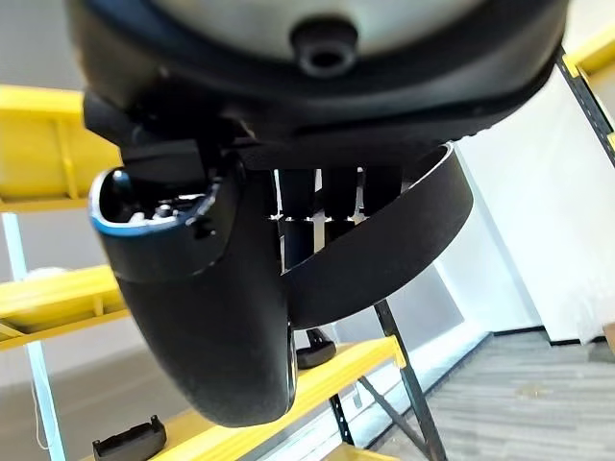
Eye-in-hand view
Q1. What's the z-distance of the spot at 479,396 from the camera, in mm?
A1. 1493 mm

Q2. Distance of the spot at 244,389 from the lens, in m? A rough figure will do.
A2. 0.08 m

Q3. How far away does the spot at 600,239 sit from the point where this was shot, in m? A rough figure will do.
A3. 1.41 m

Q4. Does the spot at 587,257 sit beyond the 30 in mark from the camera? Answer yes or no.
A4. Yes

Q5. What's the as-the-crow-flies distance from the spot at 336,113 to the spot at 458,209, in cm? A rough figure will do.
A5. 8 cm

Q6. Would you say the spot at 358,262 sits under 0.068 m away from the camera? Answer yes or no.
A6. No

